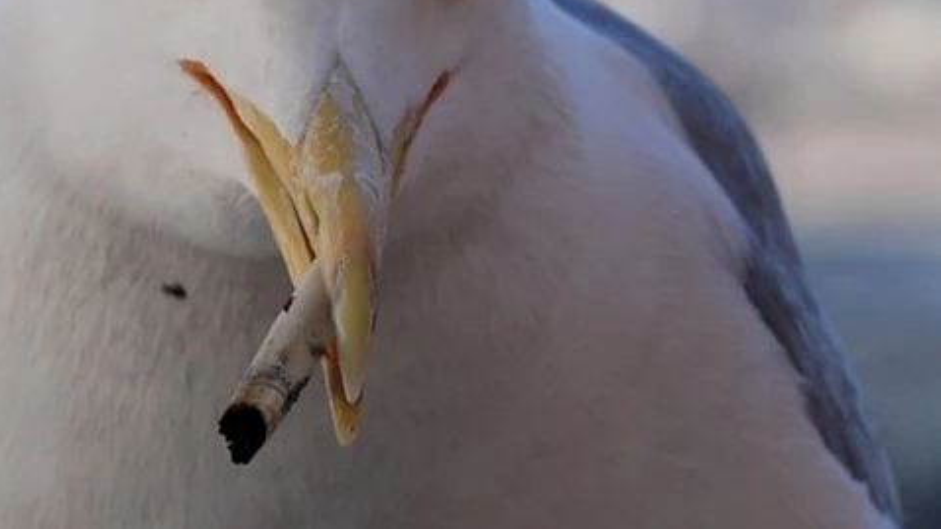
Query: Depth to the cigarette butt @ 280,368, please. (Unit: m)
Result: 0.49
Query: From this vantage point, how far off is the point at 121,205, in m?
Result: 0.53
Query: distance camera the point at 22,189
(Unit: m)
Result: 0.55
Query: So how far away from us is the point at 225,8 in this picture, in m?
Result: 0.49
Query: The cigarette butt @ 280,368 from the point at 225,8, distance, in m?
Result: 0.05
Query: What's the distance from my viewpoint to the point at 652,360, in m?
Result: 0.57
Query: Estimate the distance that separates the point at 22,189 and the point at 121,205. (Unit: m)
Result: 0.02
